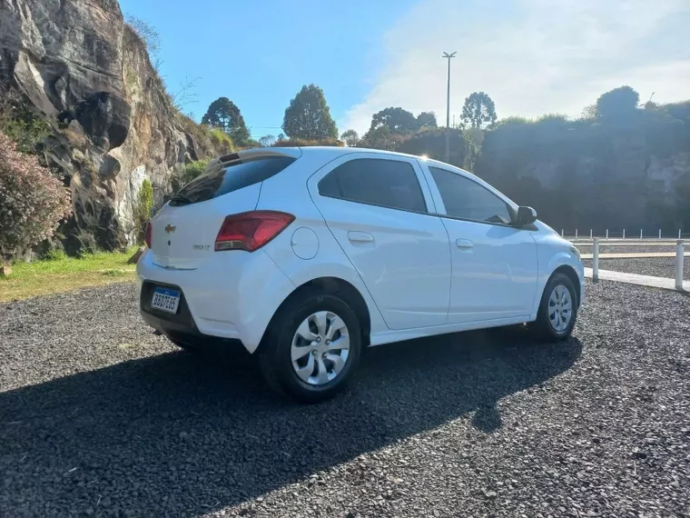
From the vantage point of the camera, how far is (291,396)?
341 centimetres

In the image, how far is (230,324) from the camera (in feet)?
10.7

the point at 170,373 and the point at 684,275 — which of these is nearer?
the point at 170,373

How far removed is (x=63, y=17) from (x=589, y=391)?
693 inches

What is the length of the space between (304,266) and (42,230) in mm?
9324

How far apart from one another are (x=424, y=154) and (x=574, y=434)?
5090 cm

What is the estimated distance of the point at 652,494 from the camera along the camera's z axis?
2.49m

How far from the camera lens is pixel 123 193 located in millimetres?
18391

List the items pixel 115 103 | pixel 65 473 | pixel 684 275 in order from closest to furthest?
pixel 65 473 < pixel 684 275 < pixel 115 103

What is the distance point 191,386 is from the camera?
385 cm

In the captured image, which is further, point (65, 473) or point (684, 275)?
point (684, 275)

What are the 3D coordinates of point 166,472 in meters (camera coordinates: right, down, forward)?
(-0.87, 1.03, 2.62)

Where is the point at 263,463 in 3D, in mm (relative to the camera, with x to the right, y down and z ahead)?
(-415, 1040, 2750)

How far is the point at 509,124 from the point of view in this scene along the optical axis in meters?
54.4

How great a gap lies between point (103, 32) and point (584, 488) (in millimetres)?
19191

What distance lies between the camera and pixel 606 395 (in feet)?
12.5

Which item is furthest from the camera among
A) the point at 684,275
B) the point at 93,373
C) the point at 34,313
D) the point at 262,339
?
the point at 684,275

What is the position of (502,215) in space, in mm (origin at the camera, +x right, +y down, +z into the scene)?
(1473, -403, 5039)

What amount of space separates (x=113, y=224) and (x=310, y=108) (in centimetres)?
4446

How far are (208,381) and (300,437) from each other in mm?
1196

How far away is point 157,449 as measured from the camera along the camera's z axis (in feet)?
9.34

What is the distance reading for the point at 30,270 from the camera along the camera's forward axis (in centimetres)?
1120
